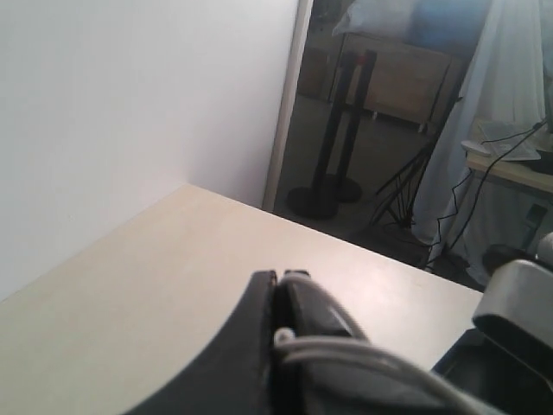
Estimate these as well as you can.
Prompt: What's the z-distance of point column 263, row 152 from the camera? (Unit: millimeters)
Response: About 1395 millimeters.

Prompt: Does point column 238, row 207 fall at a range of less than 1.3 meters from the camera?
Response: Yes.

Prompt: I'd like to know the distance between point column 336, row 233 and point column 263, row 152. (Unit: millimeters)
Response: About 1037 millimeters.

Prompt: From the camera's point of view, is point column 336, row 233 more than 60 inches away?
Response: Yes.

